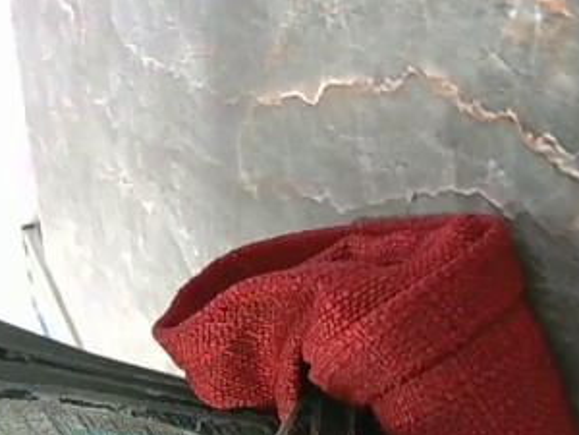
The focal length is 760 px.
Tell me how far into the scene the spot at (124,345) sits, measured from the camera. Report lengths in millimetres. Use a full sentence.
The spot at (124,345) sits 364 mm from the camera.
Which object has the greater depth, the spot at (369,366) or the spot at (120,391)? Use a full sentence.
Depth comparison of the spot at (369,366) and the spot at (120,391): the farther is the spot at (120,391).
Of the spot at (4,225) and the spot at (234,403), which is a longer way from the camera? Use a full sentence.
Given the spot at (4,225) and the spot at (234,403), the farther one from the lens is the spot at (4,225).
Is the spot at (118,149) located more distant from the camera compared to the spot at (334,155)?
Yes
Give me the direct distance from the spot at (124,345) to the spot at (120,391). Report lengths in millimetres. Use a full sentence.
The direct distance between the spot at (124,345) and the spot at (120,391) works out to 228 mm.
